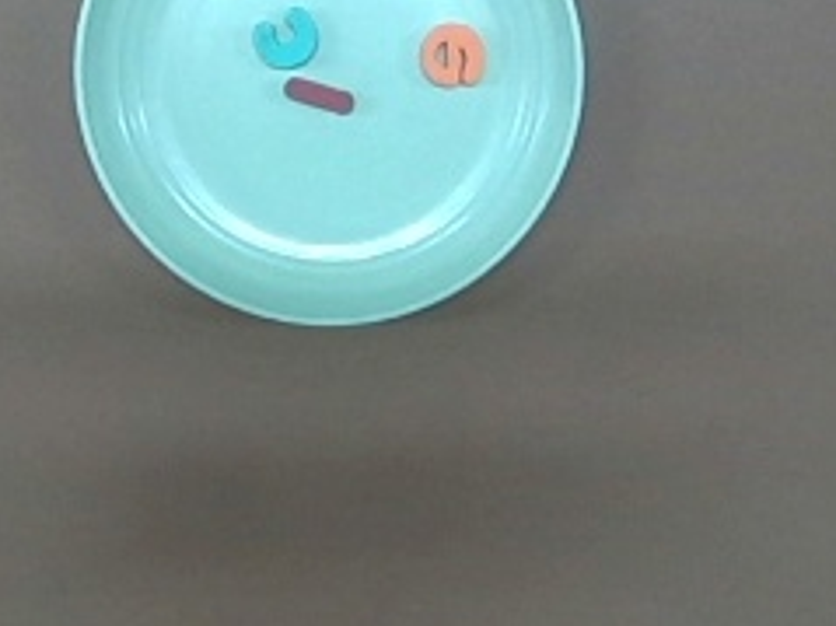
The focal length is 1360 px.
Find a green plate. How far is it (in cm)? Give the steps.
Pixel: (215, 159)
Edge pixels: (75, 71), (585, 71)
Span in pixels = 585 - 75 = 510 px
Real span: about 19.9 cm
Depth = focal length * real span / span in pixels = 1360 * 19.9 / 510 = 53.1 cm
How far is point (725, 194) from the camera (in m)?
0.557
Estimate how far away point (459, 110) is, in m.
0.549
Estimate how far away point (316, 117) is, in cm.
55.2
